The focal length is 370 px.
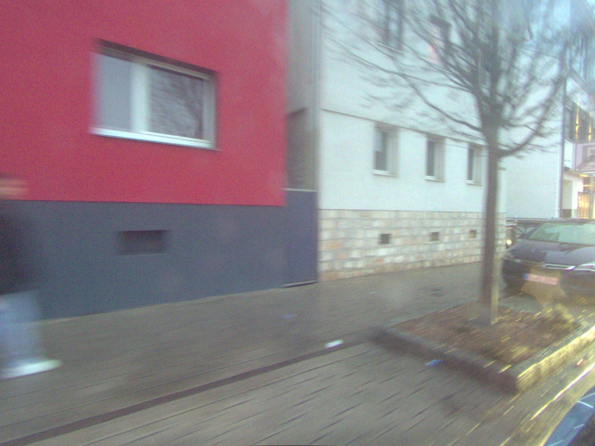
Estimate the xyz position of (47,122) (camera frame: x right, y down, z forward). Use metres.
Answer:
(-3.02, -1.16, 4.39)

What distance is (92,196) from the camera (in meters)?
4.74

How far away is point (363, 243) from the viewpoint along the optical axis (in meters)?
8.19

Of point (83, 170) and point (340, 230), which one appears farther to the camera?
point (340, 230)

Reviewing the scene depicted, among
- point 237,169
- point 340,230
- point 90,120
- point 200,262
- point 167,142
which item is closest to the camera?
point 90,120

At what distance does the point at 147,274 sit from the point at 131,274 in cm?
21

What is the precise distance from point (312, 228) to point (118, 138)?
3.86m

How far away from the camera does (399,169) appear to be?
8.83m

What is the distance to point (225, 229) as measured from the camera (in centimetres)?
604

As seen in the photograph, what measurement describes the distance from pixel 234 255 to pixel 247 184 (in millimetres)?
1169

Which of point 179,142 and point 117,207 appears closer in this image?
point 117,207

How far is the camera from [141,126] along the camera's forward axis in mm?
5297

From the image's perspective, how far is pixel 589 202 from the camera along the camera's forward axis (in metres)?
18.9

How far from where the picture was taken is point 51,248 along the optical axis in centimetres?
449

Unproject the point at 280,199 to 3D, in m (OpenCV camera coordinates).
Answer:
(-0.31, -0.41, 6.71)

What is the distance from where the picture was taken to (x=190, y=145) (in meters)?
5.59

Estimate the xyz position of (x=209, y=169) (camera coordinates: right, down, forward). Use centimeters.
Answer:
(-138, -81, 580)

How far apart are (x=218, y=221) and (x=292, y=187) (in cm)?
283

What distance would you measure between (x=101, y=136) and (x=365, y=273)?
19.0 ft

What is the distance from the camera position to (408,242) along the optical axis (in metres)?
9.08

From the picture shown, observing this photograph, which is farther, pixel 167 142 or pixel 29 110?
pixel 167 142

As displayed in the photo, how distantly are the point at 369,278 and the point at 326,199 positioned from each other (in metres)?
1.90

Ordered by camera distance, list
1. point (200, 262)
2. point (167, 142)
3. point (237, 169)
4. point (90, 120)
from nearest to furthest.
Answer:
1. point (90, 120)
2. point (167, 142)
3. point (200, 262)
4. point (237, 169)
